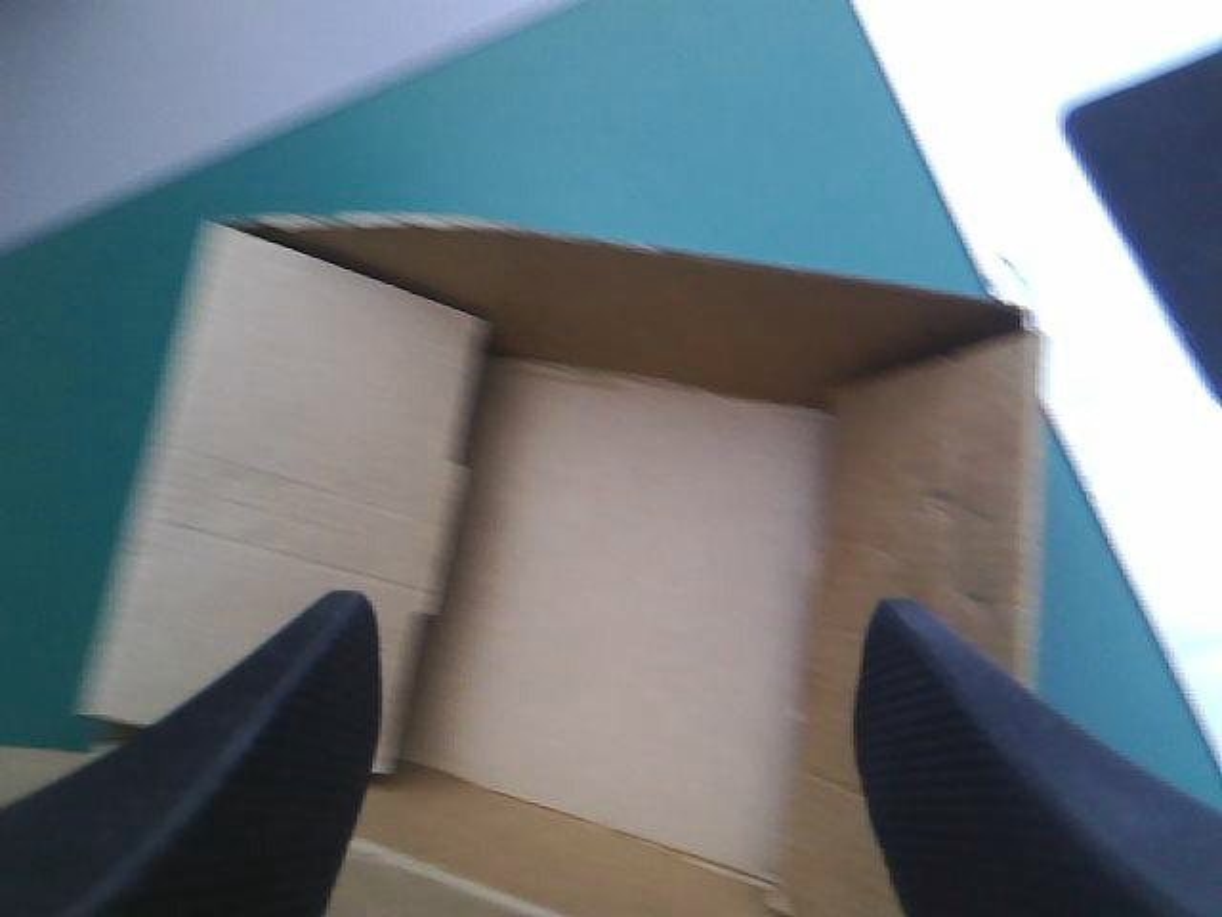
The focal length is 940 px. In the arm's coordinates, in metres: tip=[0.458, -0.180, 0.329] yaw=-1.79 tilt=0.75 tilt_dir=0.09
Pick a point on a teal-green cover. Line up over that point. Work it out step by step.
Teal-green cover: pixel (736, 128)
Spot straight below the gripper: (789, 724)
Offset right in the image ≈ -0.011 m
Offset up in the image ≈ 0.262 m
Image right, in the arm's axes = (cos(yaw), sin(yaw)) = (cos(-1.79), sin(-1.79)) = (-0.217, -0.976)
Image up, in the arm's axes = (-sin(yaw), cos(yaw)) = (0.976, -0.217)
Move = offset right × image right + offset up × image up = -0.011 × (-0.217, -0.976) + 0.262 × (0.976, -0.217) = (0.258, -0.046) m
Goal = tip + move = (0.458, -0.180) + (0.258, -0.046) = (0.716, -0.226) m
Distance to move = √(0.258² + (-0.046)²) = 0.262 m
Already lined up (within 0.02 m)? 0.262 ≥ 0.02, so no
